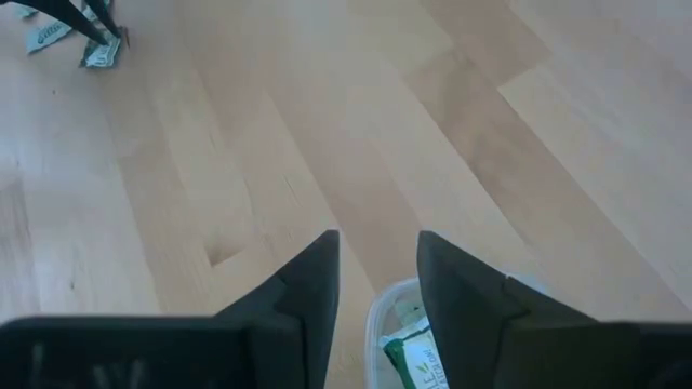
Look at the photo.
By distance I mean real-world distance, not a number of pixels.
Compute the norm of the vector from pixel (x=35, y=125) to pixel (x=110, y=231).
Answer:
~156 mm
the depth at pixel (x=35, y=125)?
Answer:
Maybe 328 mm.
How much farther off is pixel (x=133, y=37) than pixel (x=247, y=151)?
Answer:
Roughly 70 mm farther from the camera.
